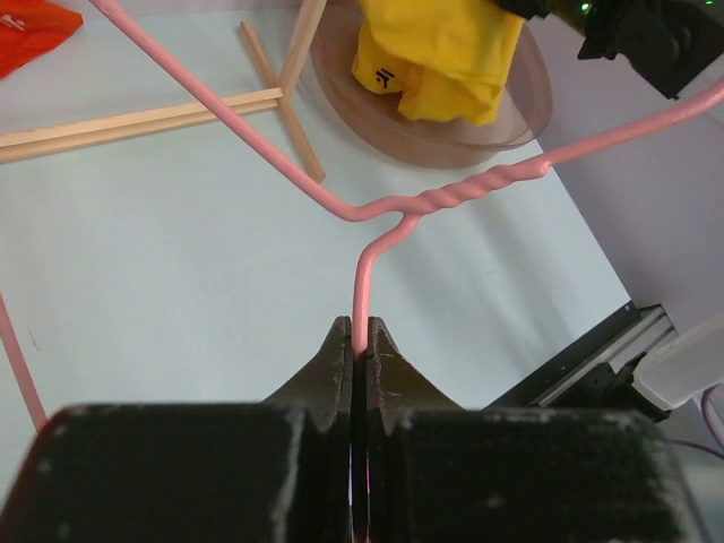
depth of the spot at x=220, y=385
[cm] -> 49.6 centimetres.
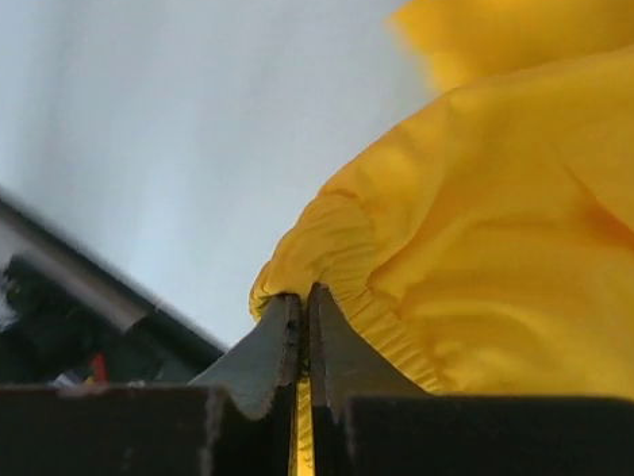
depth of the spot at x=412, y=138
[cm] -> 19.3 centimetres.
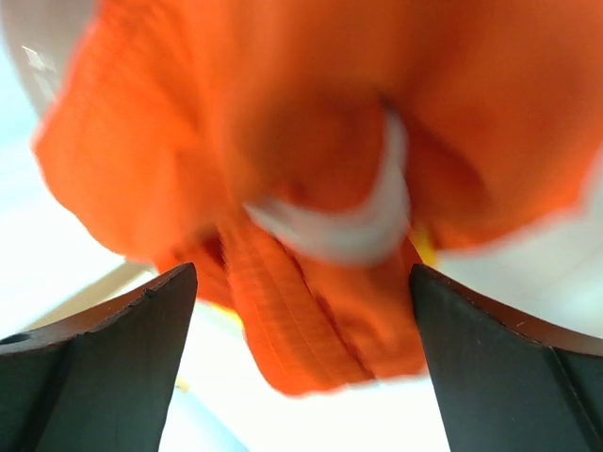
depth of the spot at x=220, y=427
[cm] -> 89.8 centimetres.
